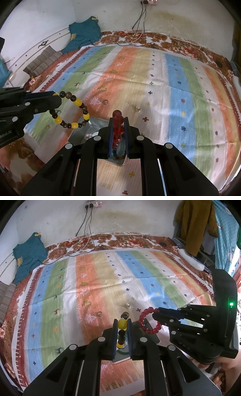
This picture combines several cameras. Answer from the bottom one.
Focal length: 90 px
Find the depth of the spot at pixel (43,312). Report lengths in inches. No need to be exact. Estimated at 11 inches.
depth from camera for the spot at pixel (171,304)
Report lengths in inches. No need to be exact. About 16 inches from the camera.
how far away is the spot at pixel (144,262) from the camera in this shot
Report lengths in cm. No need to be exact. I'd say 61 centimetres.
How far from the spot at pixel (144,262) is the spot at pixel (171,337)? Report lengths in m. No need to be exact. Roughly 0.60 metres in a straight line.
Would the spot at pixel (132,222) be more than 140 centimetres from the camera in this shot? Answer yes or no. no
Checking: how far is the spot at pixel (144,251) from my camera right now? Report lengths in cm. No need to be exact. Maybe 75 centimetres.
